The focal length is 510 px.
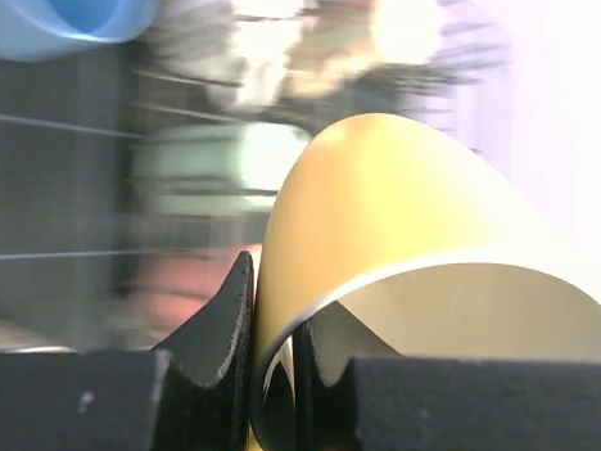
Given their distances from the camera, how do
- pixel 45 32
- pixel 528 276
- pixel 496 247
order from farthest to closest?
1. pixel 45 32
2. pixel 528 276
3. pixel 496 247

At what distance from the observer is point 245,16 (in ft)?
1.191

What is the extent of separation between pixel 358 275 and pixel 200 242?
17.86 inches

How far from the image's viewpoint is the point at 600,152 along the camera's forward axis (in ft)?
2.393

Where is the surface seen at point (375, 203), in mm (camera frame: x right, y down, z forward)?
(16, -5, 111)

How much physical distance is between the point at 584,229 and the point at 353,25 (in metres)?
0.497

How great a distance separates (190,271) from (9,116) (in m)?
0.191

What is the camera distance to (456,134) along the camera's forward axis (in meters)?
0.866

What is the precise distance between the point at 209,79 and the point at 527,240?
0.382 metres

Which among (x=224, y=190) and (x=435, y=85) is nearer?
(x=224, y=190)

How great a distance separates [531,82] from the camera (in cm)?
78.7

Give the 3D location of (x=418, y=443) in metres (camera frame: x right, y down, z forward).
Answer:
(0.007, 0.013, 0.032)

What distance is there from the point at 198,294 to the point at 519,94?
0.658m

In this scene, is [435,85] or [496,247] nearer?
[496,247]

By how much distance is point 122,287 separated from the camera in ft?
1.524

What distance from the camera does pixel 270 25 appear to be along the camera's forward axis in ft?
1.248

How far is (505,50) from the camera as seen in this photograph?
81.0cm

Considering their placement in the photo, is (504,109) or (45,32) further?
(504,109)

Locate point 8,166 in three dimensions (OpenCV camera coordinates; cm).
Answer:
(-23.0, -4.7, 38.5)

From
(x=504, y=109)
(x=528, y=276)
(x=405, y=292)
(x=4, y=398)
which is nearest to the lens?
(x=4, y=398)

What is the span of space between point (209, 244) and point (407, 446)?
0.523 metres

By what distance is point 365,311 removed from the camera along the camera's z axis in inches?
5.93

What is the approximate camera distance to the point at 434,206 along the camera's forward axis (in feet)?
0.352
